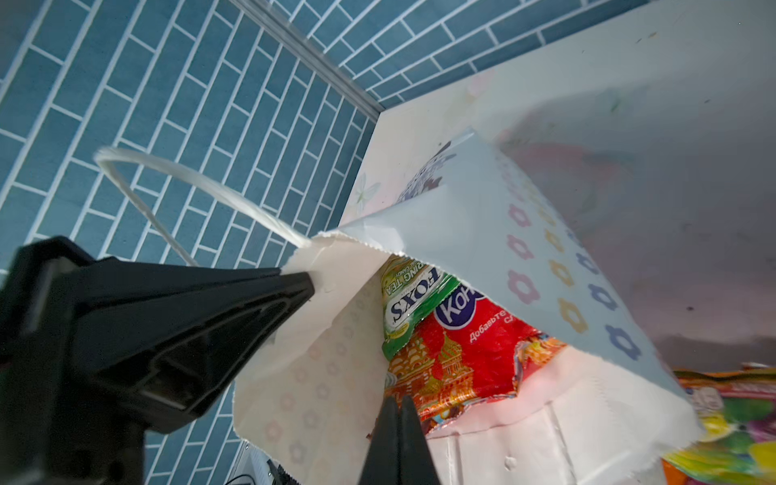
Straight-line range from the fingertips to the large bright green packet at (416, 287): 20.2 cm.
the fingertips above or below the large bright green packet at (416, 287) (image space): Below.
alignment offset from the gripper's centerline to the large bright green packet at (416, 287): Right: 2.7 cm, down: 7.5 cm.
